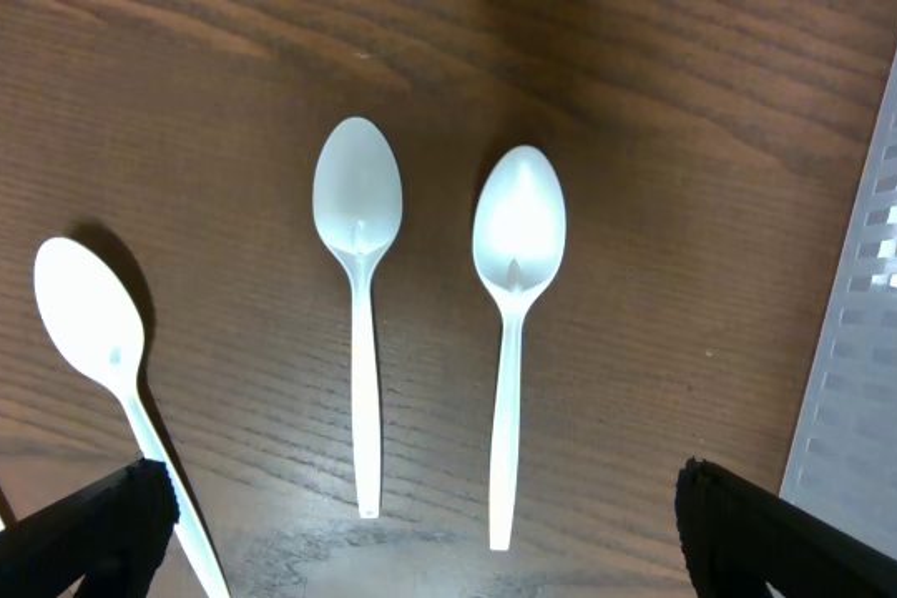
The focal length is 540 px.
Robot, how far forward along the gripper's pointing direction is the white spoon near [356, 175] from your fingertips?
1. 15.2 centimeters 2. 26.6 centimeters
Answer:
1.
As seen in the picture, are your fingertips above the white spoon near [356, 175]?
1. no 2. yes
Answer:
1.
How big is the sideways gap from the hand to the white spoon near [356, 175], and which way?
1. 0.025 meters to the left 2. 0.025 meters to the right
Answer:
1.
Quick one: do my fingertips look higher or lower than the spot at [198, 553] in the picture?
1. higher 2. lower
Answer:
1.
